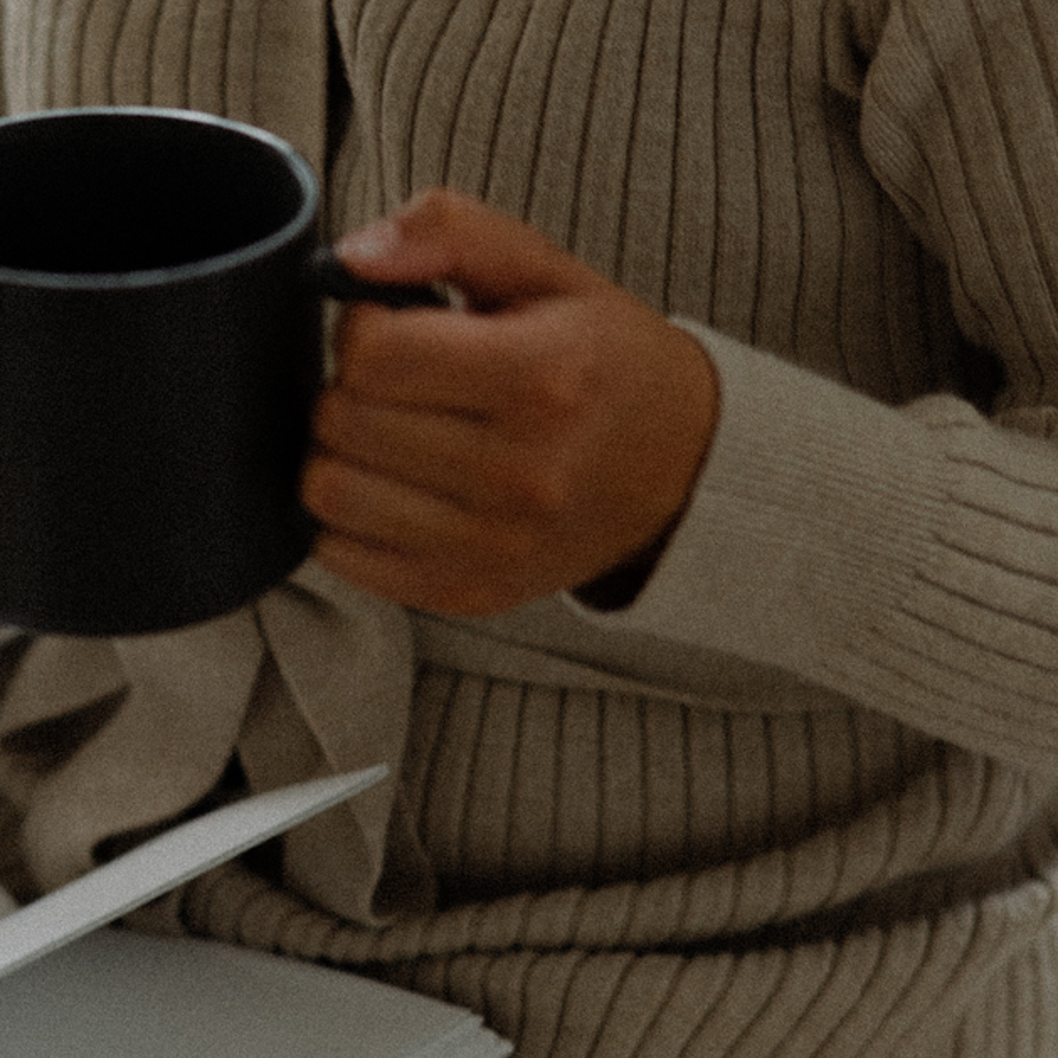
the black ceramic mug near (x=100, y=365) observed depth: 63.1 cm
